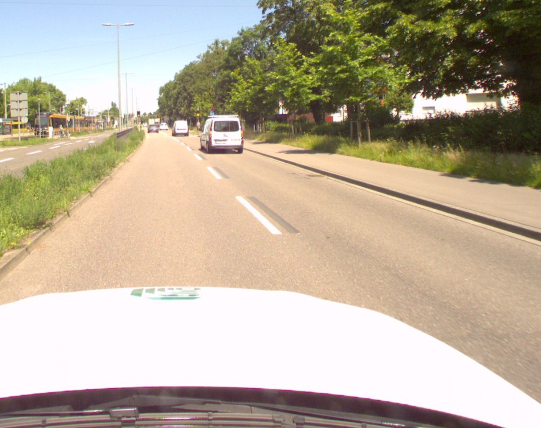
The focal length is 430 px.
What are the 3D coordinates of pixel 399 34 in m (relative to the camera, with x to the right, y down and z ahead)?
(4.96, -7.04, 17.92)

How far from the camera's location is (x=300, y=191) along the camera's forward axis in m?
10.1

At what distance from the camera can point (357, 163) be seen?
48.3 feet

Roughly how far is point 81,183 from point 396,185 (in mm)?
6834

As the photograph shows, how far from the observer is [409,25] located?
17705mm

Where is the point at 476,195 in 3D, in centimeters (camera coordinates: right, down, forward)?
(355, -44, 912)

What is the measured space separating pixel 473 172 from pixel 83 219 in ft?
29.8

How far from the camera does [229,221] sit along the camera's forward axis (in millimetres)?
6918

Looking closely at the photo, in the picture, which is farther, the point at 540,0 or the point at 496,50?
the point at 496,50

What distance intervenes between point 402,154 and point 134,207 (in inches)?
377

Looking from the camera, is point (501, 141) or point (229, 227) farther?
point (501, 141)

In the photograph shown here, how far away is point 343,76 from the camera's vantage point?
1734 cm

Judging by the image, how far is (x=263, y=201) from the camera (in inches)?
343

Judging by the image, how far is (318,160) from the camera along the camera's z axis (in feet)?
53.7

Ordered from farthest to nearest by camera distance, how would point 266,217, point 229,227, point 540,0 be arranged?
1. point 540,0
2. point 266,217
3. point 229,227

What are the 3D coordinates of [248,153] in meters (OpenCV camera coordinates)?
(-1.18, -2.90, 21.44)

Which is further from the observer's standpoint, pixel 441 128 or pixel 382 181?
pixel 441 128

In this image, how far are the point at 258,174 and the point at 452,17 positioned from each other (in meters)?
10.7

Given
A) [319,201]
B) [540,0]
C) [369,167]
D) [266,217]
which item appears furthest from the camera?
[540,0]

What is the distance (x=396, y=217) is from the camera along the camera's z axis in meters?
7.65

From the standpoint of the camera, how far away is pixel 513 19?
49.4 ft

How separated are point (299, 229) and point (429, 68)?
14.8 metres

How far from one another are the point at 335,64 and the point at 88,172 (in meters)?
10.7
